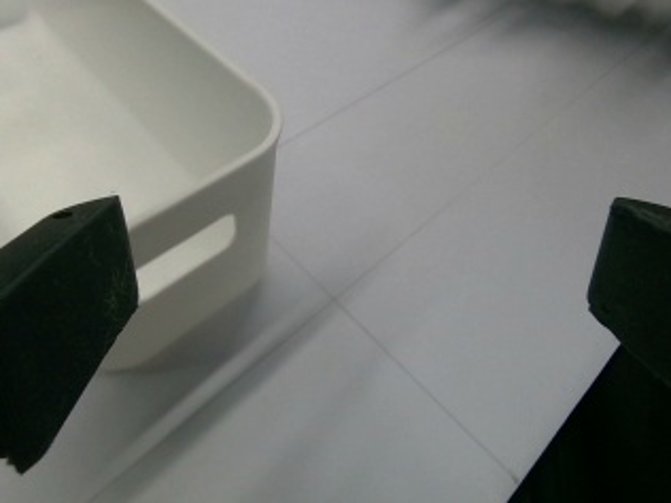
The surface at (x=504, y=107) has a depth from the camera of 30.8 centimeters.
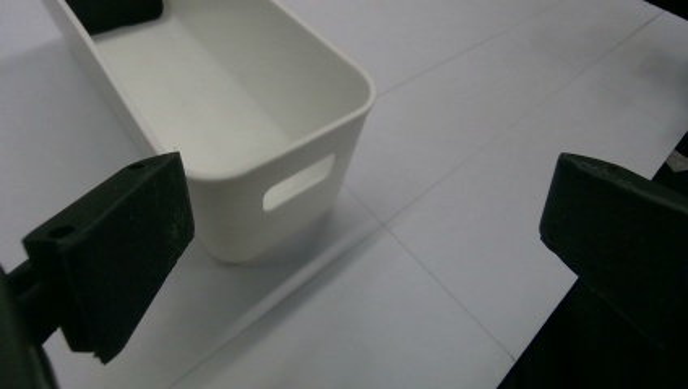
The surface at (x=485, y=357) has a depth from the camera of 19.5 centimeters.
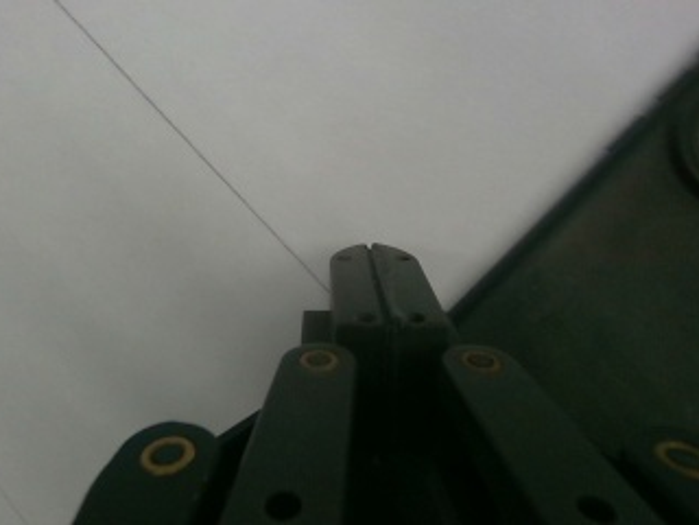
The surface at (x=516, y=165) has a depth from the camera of 11.4 centimeters.
